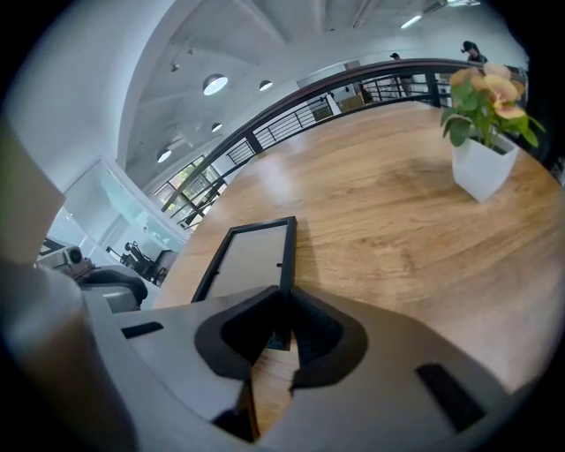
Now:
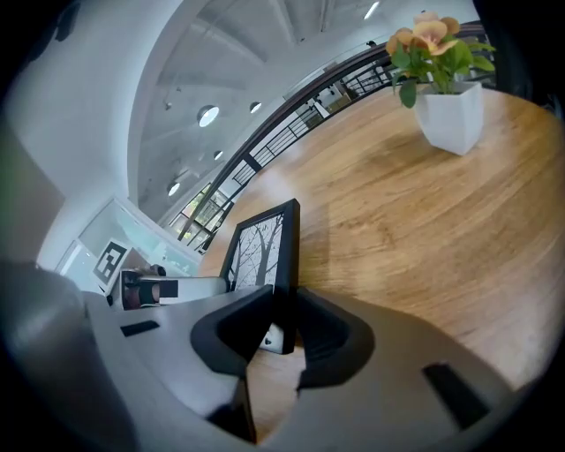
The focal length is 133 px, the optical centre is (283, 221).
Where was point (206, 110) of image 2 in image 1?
[213, 79]
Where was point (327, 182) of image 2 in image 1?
[346, 187]
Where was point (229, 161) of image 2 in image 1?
[228, 138]
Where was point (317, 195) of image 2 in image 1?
[334, 199]
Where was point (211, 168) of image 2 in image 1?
[206, 139]
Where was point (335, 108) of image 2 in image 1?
[347, 106]
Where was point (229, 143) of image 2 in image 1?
[231, 117]
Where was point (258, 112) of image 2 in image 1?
[266, 91]
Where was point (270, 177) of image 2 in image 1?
[271, 165]
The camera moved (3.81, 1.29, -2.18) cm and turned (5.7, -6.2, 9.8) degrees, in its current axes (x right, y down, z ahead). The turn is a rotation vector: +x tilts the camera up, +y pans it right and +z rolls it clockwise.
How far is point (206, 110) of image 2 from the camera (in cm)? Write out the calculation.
Same point in image 1: (213, 79)
Lens distortion: too large to triangulate
Depth by eye ~ 188.6 cm
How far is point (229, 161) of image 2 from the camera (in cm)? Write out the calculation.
Same point in image 1: (228, 138)
Lens distortion: too large to triangulate
Depth by eye ~ 100.2 cm
